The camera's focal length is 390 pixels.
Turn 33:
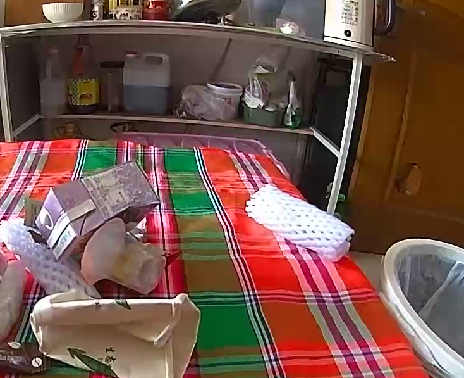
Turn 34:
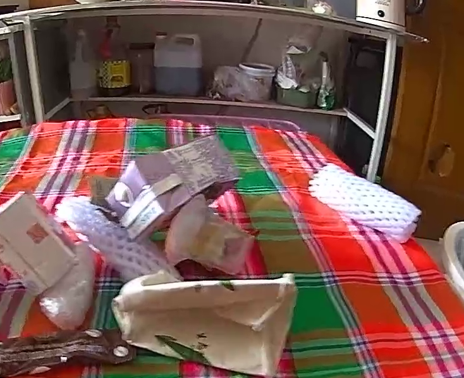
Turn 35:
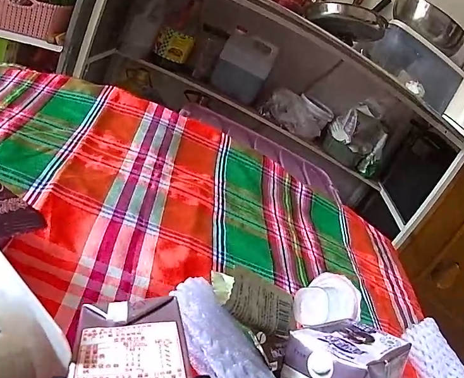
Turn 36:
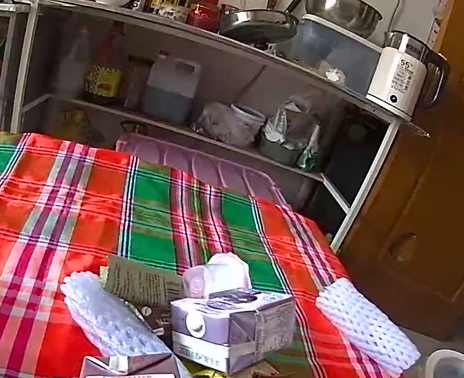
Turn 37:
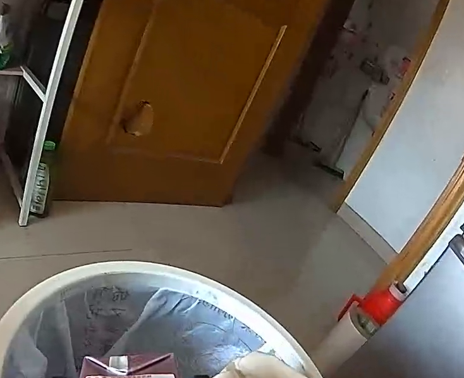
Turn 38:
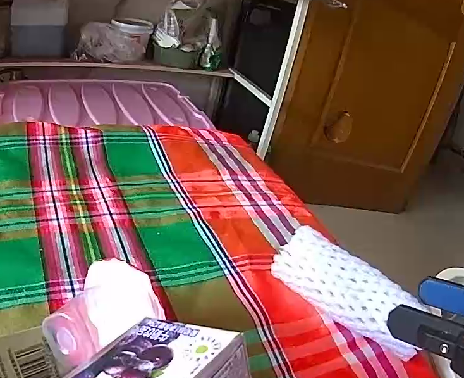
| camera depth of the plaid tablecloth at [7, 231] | 22 centimetres |
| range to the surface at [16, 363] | 12 centimetres |
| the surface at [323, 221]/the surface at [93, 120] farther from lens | The surface at [323, 221] |
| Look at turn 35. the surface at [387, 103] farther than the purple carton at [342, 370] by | 96 centimetres |
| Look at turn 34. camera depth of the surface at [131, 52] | 125 centimetres |
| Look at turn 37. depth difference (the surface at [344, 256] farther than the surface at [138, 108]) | 80 centimetres |
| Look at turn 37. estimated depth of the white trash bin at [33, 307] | 20 centimetres |
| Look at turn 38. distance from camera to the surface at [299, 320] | 22 centimetres |
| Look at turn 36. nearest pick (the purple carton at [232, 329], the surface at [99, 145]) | The purple carton at [232, 329] |
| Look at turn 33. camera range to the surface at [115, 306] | 18 centimetres |
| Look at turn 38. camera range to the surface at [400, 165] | 150 centimetres |
